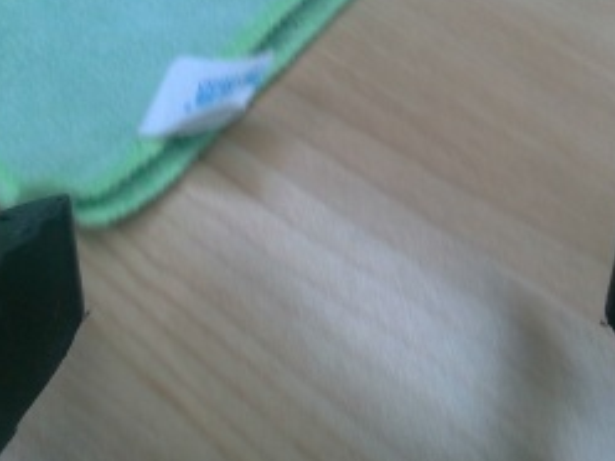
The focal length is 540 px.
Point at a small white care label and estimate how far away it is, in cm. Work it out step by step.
Pixel: (209, 87)
Edges: (203, 61), (207, 131)
Size in pixels = √((207 − 203)² + (131 − 61)²) = 70 px
Actual size ≈ 1.7 cm
Depth = focal length × actual size / size in pixels = 540 × 1.7 / 70 = 13.1 cm
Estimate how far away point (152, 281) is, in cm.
12.1
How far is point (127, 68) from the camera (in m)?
0.143
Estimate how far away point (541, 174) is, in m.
0.129
